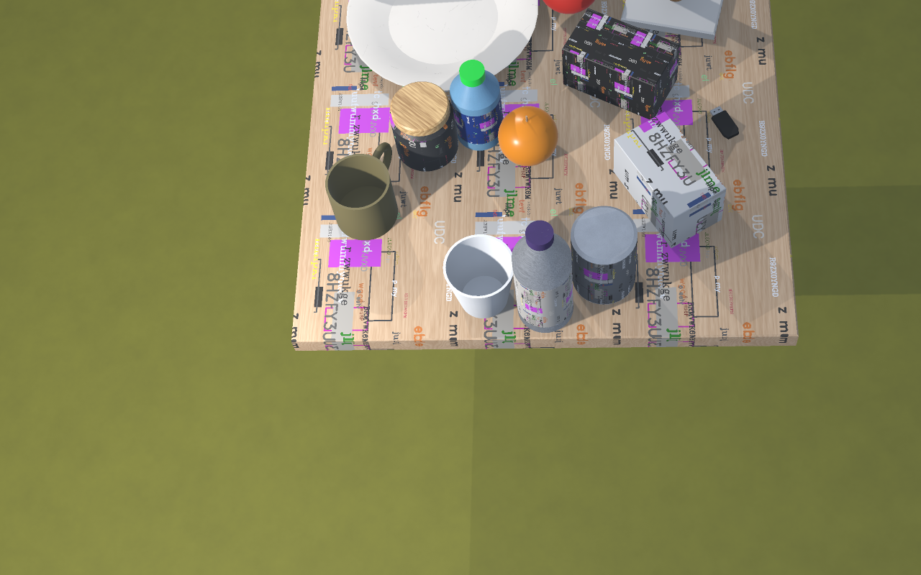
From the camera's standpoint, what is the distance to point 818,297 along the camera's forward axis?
2.424 m

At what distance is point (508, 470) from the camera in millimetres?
2336

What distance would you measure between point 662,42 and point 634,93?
0.224 feet

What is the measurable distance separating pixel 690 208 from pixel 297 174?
117.3 centimetres

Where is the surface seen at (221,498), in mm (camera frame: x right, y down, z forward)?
(-398, 353, 2358)

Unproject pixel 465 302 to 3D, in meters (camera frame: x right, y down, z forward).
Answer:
(0.006, 0.017, 1.601)

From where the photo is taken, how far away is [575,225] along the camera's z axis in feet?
5.148

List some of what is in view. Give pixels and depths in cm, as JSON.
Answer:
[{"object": "jar", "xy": [424, 126], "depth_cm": 166.2}, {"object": "mug", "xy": [363, 190], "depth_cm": 173.7}]

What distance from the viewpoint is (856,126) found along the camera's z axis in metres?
2.566

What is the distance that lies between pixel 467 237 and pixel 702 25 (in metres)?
0.443

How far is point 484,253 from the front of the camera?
1.634 m

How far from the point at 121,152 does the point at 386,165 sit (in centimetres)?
111.2

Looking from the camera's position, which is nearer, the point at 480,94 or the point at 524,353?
the point at 480,94

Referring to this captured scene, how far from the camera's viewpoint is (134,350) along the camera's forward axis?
8.186 ft

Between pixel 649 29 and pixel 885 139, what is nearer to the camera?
pixel 649 29

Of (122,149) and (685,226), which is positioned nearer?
(685,226)

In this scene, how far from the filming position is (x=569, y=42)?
5.643ft

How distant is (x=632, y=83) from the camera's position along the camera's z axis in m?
1.701
